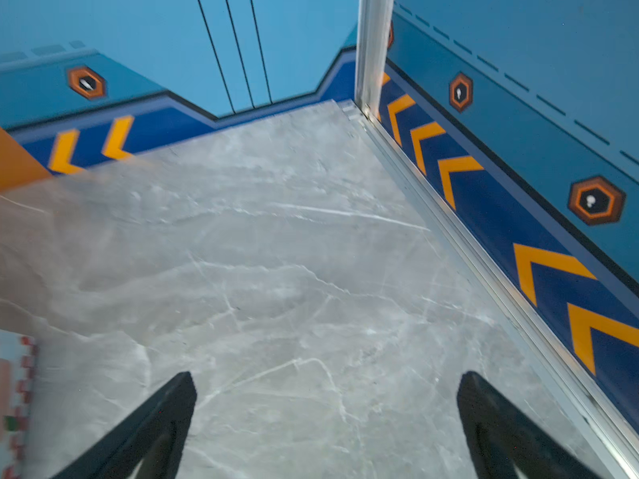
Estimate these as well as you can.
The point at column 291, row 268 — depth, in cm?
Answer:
Estimated at 34.6cm.
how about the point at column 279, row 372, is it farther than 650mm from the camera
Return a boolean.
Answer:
false
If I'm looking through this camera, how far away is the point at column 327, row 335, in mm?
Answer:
Maybe 300mm.
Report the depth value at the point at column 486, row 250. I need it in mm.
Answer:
That's 399mm.
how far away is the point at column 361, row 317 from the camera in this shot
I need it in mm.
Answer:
About 309mm.
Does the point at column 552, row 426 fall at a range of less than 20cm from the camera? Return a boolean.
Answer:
false
